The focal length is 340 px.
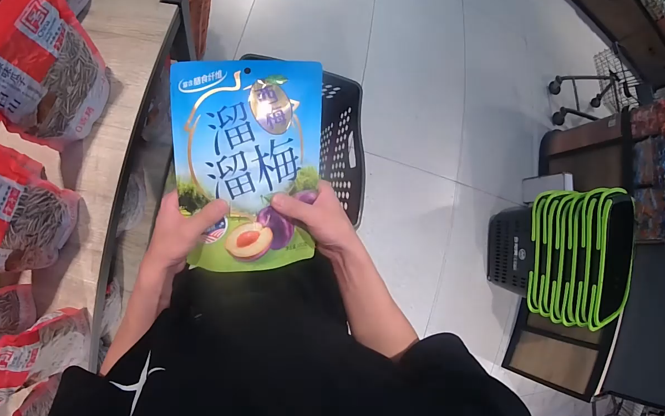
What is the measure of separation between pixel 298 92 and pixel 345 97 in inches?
28.81

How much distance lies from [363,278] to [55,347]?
44.5 cm

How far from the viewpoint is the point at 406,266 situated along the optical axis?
1.678 metres

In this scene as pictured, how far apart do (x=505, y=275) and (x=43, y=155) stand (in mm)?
1898

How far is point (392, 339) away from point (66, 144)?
1.929 ft

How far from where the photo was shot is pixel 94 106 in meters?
0.435

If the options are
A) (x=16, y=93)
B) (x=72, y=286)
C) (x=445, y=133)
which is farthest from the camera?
(x=445, y=133)

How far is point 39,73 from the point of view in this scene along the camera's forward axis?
0.952ft

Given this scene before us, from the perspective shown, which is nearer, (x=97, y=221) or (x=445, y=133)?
(x=97, y=221)

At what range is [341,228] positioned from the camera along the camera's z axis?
1.323 feet

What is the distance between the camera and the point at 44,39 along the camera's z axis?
27.0 centimetres

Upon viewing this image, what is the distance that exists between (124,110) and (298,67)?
32.4 centimetres

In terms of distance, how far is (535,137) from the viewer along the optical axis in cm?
204.3

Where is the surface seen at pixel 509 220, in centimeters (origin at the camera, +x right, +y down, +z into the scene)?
(92.8, 7.7, 162.2)

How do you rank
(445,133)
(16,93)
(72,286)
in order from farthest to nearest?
(445,133) > (72,286) > (16,93)

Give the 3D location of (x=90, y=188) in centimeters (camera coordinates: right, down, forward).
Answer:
(-39.1, -2.6, 45.6)

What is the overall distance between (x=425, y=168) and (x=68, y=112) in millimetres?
1568

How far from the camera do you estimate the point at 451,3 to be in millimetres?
1928

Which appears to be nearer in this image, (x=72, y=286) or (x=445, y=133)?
(x=72, y=286)

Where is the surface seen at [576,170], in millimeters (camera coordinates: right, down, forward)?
(1496, -186, 1675)

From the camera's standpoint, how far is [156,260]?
0.348 m

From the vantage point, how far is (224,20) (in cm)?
140.4
